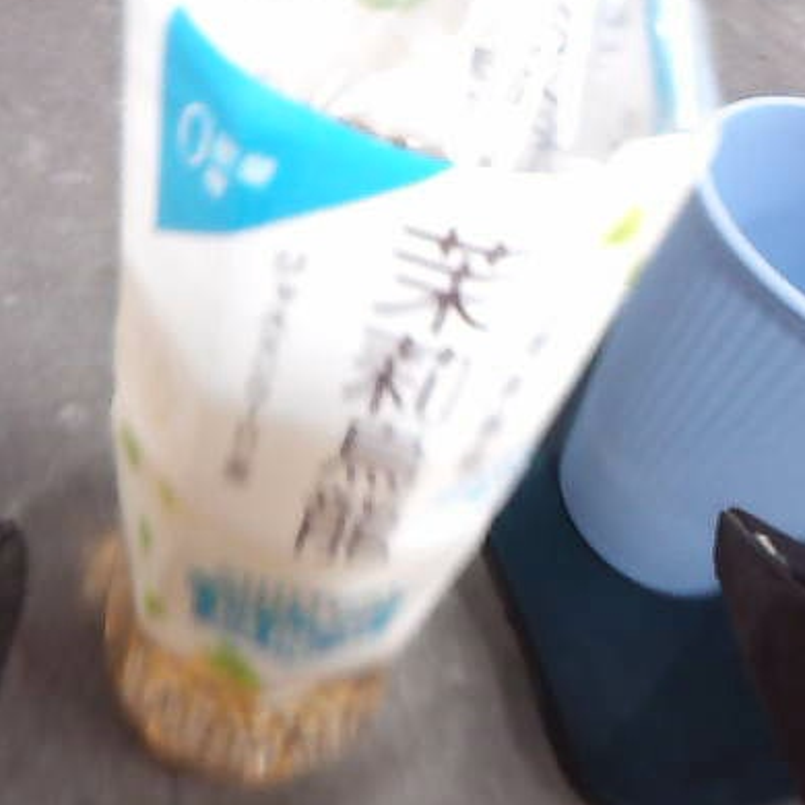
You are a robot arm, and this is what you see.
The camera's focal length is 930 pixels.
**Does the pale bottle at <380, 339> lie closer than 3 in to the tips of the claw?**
yes

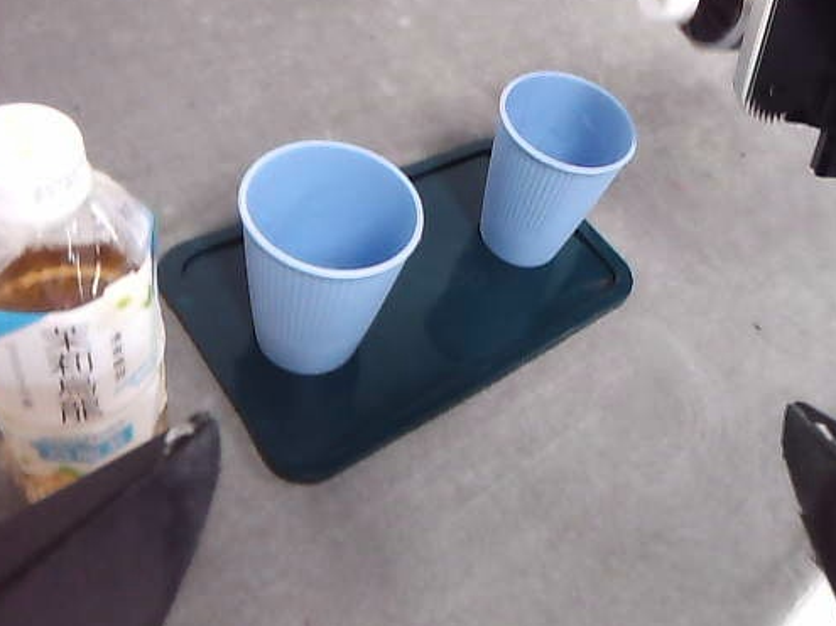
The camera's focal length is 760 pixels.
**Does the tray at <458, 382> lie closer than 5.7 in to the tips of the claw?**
no

